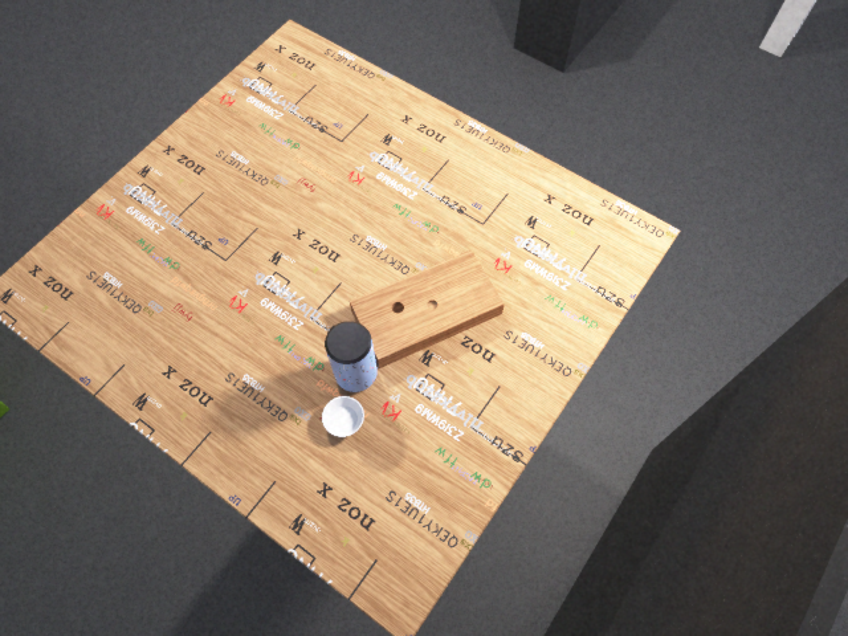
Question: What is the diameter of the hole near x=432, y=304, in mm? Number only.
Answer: 17

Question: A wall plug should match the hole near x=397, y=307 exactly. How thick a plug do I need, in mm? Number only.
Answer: 20

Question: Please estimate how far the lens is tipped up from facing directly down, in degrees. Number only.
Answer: 26

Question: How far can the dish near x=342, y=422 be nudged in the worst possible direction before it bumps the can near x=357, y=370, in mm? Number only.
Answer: 13

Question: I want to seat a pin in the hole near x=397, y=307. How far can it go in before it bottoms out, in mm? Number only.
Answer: 14

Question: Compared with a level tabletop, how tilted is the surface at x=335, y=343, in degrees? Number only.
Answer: 1

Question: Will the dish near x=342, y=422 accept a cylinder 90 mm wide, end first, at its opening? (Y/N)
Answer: N

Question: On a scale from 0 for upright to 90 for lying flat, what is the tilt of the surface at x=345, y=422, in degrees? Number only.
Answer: 89

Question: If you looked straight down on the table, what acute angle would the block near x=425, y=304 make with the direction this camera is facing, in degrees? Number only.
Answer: 65

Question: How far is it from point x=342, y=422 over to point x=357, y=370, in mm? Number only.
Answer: 103

